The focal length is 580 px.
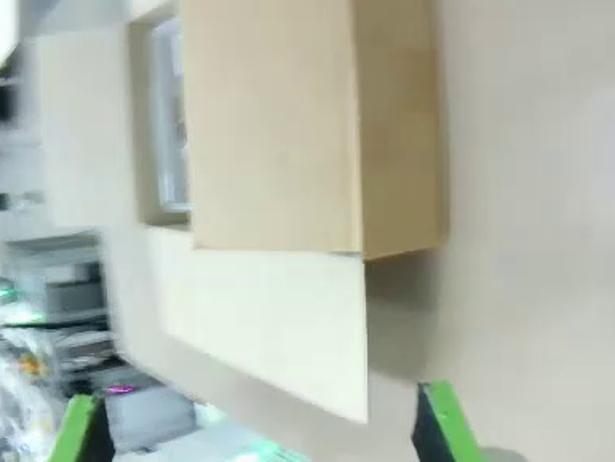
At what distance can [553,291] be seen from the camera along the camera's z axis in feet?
1.280

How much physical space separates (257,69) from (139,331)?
0.654m

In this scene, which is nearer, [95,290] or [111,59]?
[111,59]

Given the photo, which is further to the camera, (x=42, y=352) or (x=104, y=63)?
(x=42, y=352)

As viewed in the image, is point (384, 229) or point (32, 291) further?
point (32, 291)

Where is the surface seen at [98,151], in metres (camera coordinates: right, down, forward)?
(-0.248, -0.097, 0.655)

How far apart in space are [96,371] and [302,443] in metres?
1.854

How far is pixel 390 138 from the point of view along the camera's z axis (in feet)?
1.329

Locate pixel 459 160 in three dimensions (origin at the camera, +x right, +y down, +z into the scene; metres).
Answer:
(0.120, -0.055, 0.441)

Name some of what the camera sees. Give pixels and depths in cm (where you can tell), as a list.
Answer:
- beige desk (595, 160): 35.6 cm
- white basket (170, 112)
- cardboard box (305, 82): 39.3 cm

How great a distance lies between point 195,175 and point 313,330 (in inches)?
6.19

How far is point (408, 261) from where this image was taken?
0.491m

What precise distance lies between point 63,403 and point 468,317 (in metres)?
2.156

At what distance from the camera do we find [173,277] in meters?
0.617

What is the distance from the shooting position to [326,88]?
386 millimetres

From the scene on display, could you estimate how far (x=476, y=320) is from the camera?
44.5cm

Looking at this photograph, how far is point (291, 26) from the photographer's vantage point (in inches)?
15.44

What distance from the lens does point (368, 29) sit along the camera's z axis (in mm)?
385
